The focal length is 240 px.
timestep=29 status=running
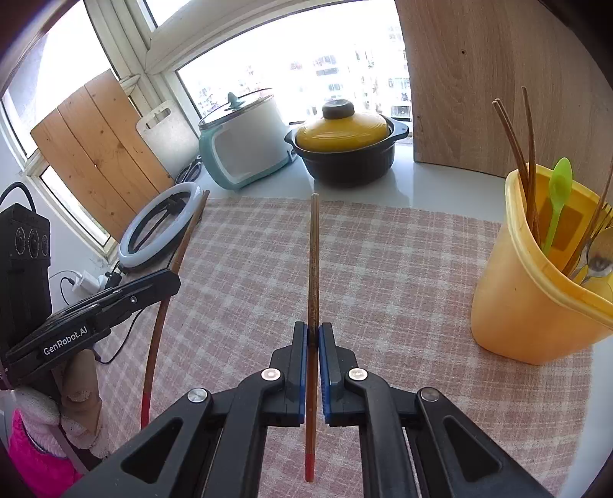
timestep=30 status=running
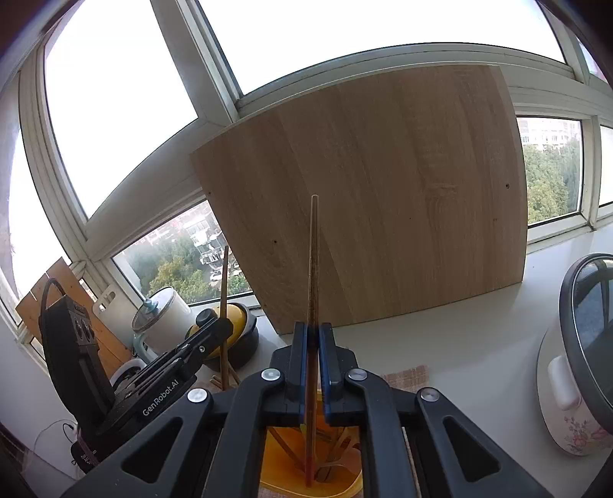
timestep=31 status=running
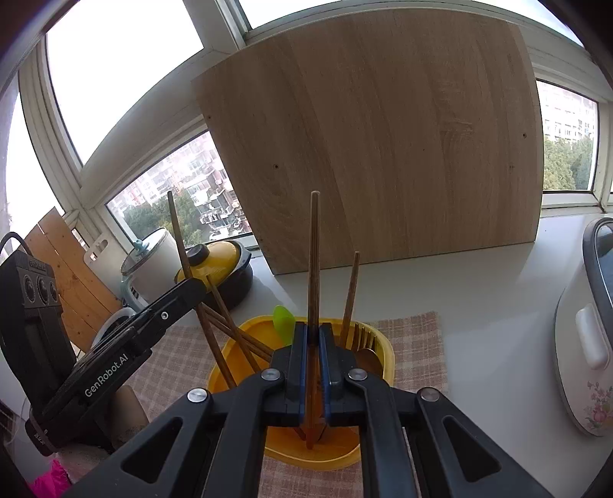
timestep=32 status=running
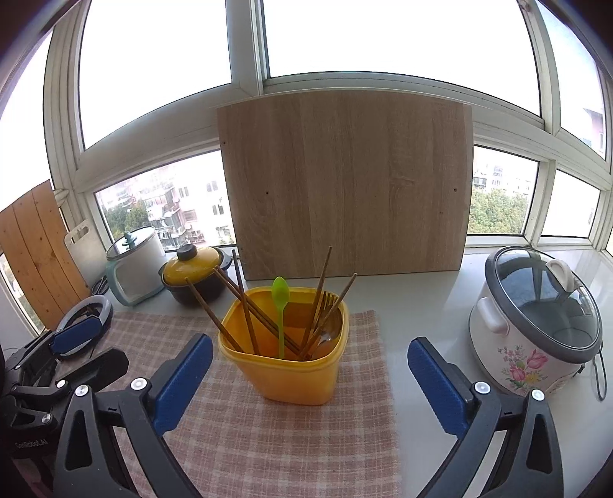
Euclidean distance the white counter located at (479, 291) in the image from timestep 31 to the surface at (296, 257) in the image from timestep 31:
32.7 centimetres
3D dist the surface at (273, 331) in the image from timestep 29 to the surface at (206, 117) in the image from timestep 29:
45.0 centimetres
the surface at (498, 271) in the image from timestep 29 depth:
12.6 centimetres
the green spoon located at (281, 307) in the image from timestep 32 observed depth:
30.2 centimetres
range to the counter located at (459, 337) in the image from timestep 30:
32.9 centimetres
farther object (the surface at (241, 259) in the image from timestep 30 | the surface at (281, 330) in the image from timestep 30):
the surface at (281, 330) in the image from timestep 30
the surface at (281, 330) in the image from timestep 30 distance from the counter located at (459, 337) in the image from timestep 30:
35.9 centimetres
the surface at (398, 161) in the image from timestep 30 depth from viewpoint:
29.4 centimetres
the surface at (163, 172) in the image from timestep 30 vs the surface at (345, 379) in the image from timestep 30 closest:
the surface at (345, 379) in the image from timestep 30
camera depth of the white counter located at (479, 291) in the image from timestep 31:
29.1 centimetres
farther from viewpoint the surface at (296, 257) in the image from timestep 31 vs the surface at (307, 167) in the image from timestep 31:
the surface at (296, 257) in the image from timestep 31
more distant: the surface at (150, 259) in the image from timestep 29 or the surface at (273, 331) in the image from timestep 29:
the surface at (150, 259) in the image from timestep 29
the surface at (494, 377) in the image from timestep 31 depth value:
19.7 centimetres
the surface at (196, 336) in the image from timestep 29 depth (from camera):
26.9 centimetres
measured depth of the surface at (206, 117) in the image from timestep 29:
39.1 centimetres
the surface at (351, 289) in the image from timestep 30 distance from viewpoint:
41.3 centimetres
